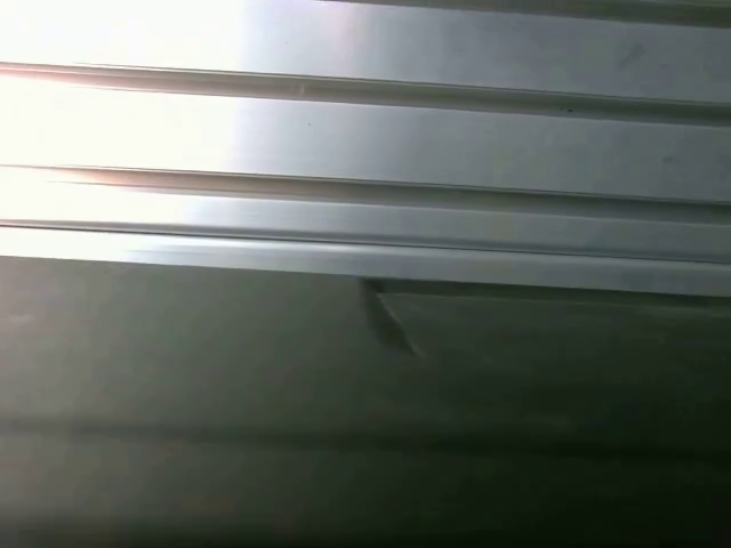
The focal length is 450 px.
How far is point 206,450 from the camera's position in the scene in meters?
0.183

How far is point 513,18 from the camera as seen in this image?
7.26 inches

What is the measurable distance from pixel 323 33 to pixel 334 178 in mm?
59

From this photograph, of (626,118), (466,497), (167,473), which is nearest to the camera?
(466,497)

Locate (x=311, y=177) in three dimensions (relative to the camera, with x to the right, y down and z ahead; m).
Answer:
(-0.025, -0.047, 0.207)

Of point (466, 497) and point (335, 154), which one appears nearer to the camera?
point (466, 497)

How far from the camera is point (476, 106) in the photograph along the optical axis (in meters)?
0.192

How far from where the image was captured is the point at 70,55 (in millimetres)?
185

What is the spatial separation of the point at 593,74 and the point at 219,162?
165 mm

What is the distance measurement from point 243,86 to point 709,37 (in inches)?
7.73

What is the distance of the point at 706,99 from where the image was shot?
0.192 m

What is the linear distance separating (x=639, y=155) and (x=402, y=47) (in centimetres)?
11.8

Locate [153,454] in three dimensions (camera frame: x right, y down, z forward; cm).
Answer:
(-8.6, 7.1, 18.1)

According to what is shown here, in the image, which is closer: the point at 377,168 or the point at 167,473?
the point at 167,473

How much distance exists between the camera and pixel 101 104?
19.6 centimetres

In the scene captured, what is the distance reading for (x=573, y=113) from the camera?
0.642ft

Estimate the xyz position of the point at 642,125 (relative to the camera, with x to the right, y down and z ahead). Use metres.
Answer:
(0.123, -0.069, 0.199)

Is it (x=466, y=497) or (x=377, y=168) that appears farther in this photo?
(x=377, y=168)

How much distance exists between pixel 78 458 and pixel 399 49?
211 mm

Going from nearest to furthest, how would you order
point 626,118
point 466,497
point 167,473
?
point 466,497, point 167,473, point 626,118

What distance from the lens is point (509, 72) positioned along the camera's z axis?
0.187m

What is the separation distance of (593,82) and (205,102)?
165mm

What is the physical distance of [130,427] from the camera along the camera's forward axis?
186 mm
